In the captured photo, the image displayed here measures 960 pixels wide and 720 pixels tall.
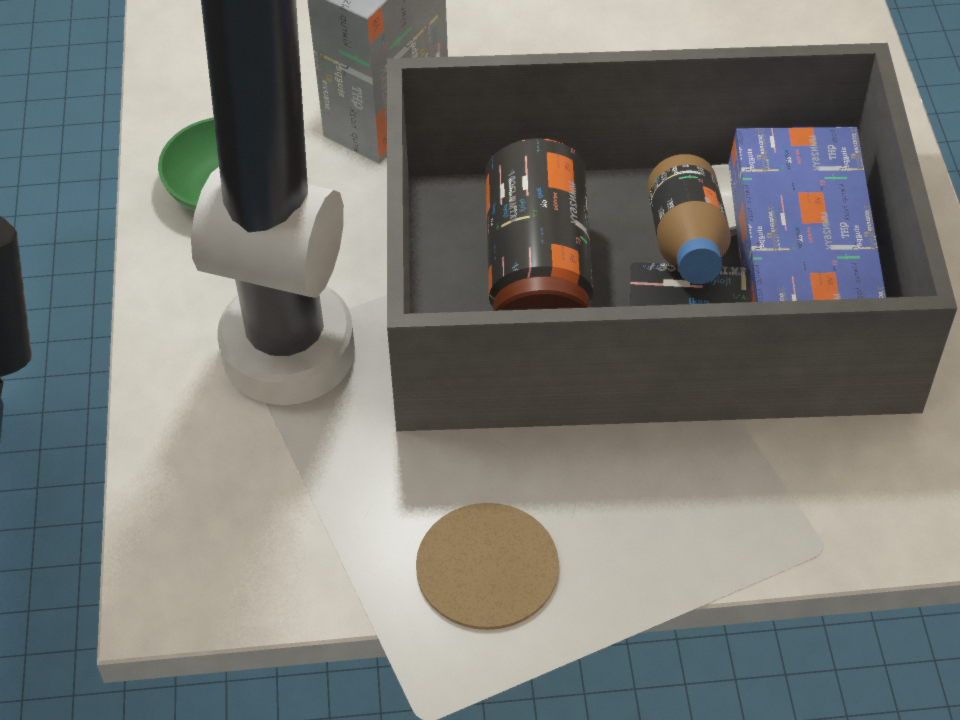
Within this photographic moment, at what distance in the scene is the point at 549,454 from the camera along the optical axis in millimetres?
1214

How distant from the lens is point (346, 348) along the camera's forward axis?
4.058ft

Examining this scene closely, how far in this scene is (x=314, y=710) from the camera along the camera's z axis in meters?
1.808

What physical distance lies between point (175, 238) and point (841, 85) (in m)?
0.532

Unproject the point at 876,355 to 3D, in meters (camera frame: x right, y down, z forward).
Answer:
(0.273, -0.003, 1.175)

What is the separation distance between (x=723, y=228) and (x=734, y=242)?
5.17 inches

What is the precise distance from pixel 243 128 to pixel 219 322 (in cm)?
22.4

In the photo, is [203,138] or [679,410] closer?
[679,410]

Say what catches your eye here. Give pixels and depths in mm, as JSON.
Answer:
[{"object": "coaster", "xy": [487, 566], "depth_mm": 1154}, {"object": "box", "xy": [804, 214], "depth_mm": 1237}]

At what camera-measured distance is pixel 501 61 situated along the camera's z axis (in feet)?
4.224

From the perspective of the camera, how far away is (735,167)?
4.210 ft

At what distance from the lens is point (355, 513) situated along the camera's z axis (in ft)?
3.891

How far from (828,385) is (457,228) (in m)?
0.322

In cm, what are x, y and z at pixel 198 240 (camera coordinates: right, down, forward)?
(-18.7, -8.0, 113.7)

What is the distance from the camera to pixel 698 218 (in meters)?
1.194

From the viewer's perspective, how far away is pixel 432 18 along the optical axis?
1354 millimetres

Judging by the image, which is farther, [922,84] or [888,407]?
[922,84]

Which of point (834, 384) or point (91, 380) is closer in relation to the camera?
point (834, 384)
